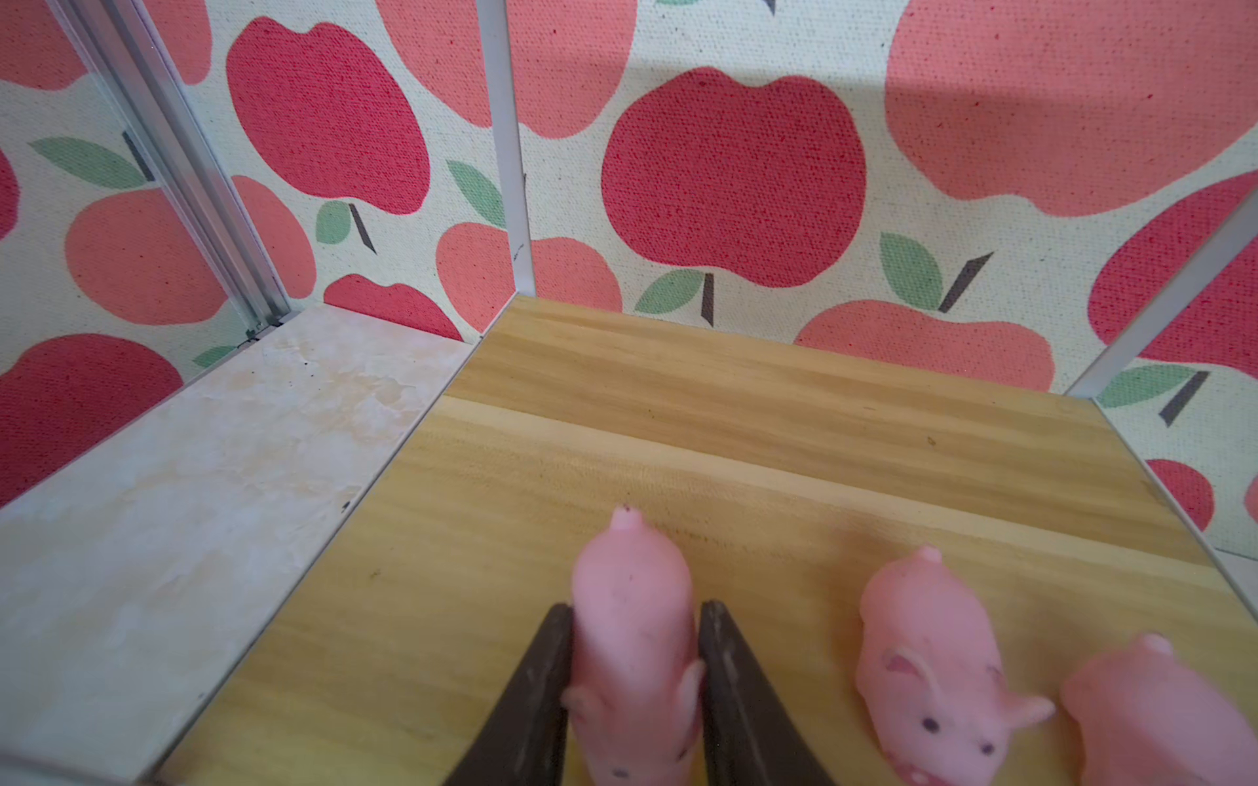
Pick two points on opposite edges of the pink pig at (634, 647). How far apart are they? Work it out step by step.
True size ≈ 2.3 cm
Endpoints: (574, 643), (697, 653)
Size in the image = √((697 - 574)² + (653 - 643)²) = 123 px
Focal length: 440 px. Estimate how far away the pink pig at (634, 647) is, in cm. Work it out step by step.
Distance = focal length · true size / size in the image = 440 · 2.3 / 123 = 8.2 cm
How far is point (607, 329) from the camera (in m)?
0.230
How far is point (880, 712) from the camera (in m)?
0.106
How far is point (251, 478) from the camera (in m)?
0.343
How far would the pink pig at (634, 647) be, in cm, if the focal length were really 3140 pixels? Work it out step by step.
Distance = focal length · true size / size in the image = 3140 · 2.3 / 123 = 58.7 cm
